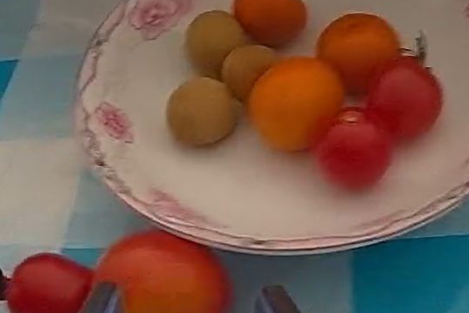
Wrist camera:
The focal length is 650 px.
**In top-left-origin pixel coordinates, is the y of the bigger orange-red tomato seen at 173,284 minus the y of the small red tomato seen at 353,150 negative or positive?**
positive

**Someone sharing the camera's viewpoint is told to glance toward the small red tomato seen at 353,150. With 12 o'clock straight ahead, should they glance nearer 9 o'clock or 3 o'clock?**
3 o'clock

